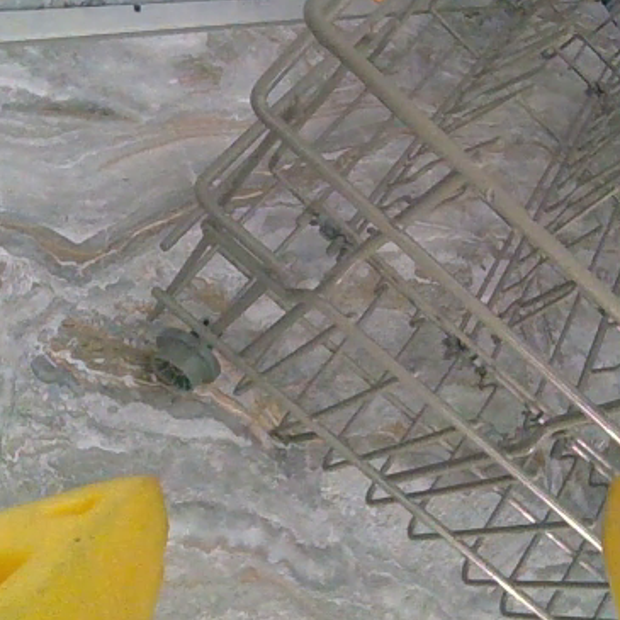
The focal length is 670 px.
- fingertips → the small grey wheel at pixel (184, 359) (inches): 10
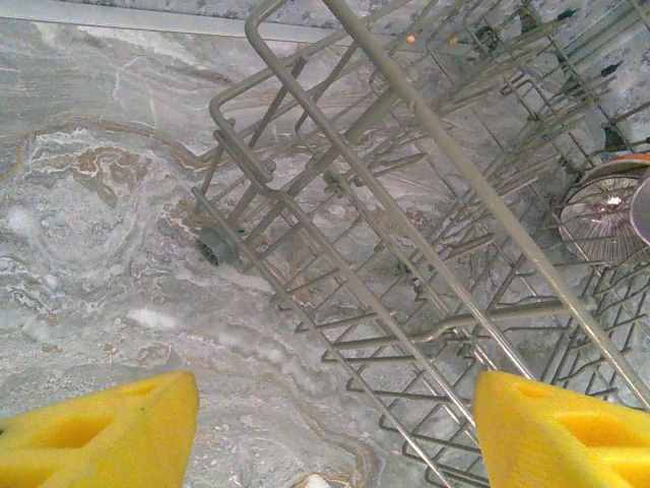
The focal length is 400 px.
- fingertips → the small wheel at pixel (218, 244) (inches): 8
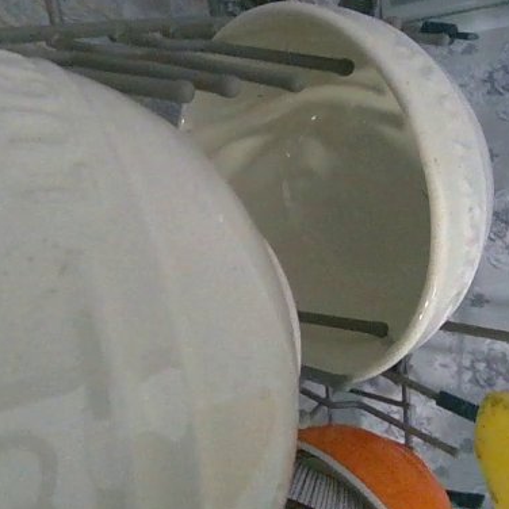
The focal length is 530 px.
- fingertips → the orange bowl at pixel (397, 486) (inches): 6
